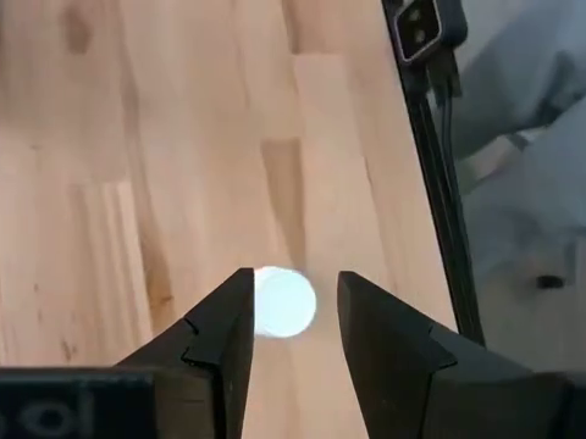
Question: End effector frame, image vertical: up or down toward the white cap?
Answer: down

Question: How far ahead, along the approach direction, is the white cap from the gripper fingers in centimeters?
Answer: 9.7

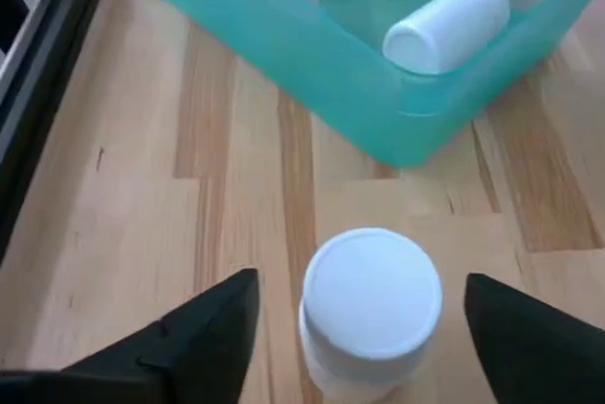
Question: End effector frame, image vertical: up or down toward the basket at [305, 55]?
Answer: up

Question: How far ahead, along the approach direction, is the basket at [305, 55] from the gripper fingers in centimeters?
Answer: 11.1

